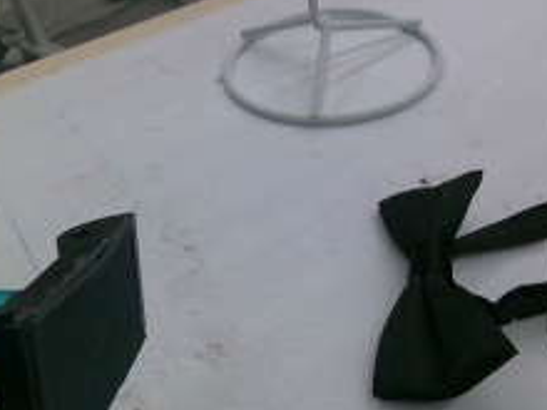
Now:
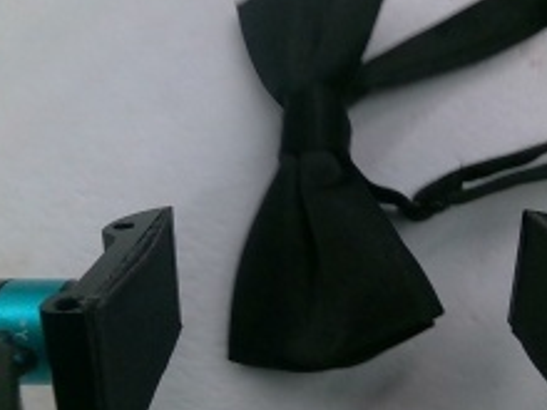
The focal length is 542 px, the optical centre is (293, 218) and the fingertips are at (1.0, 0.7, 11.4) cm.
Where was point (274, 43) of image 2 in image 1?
[404, 218]
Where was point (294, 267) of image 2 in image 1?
[420, 336]
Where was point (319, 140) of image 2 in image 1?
[435, 265]
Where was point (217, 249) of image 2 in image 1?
[363, 334]
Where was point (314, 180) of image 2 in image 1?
[433, 285]
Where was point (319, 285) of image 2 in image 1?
[437, 347]
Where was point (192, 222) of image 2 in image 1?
[348, 318]
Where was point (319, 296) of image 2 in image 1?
[437, 353]
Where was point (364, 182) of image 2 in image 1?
[463, 290]
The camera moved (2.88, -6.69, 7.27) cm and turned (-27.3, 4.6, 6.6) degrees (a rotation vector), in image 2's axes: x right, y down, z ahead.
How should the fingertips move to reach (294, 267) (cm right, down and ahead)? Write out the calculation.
In image 1: (420, 336)
Lens distortion: small
Without the rotation = (420, 336) rotated by (27.3, -4.6, -6.6) degrees = (373, 60)
Shift in y = 60 − 267 = -207 px
Pixels from centre = 60 − 218 = -158 px
Depth = (focal length × move down − pixels from centre × move ahead) / shift = (542 × (-6.69) − (-158) × 7.27) / (-207) = (-3625.98 − (-1148.66)) / (-207) = -2477.32 / (-207) = 12.0 cm
Right of the camera = (x − centre x) × depth / focal length = (294 − 293) × 12.0 / 542 = 0.0 cm
Down from the camera = (y − centre y) × depth / focal length = (267 − 218) × 12.0 / 542 = 1.1 cm
From the fingertips = (right, down, depth) − fingertips = (0.0, 1.1, 12.0) − (1.0, 0.7, 11.4) = (-1.0, 0.4, 0.6) cm
Between the fingers? maybe
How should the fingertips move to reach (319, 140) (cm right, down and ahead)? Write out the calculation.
In image 1: (435, 265)
Lens distortion: small
Without the rotation = (435, 265) rotated by (27.3, -4.6, -6.6) degrees = (387, -19)
Shift in y = -19 − 140 = -159 px
Pixels from centre = -19 − 218 = -237 px
Depth = (focal length × move down − pixels from centre × move ahead) / shift = (542 × (-6.69) − (-237) × 7.27) / (-159) = (-3625.98 − (-1722.99)) / (-159) = -1902.99 / (-159) = 12.0 cm
Right of the camera = (x − centre x) × depth / focal length = (319 − 293) × 12.0 / 542 = 0.6 cm
Down from the camera = (y − centre y) × depth / focal length = (140 − 218) × 12.0 / 542 = -1.7 cm
From the fingertips = (right, down, depth) − fingertips = (0.6, -1.7, 12.0) − (1.0, 0.7, 11.4) = (-0.4, -2.4, 0.6) cm
Between the fingers? no
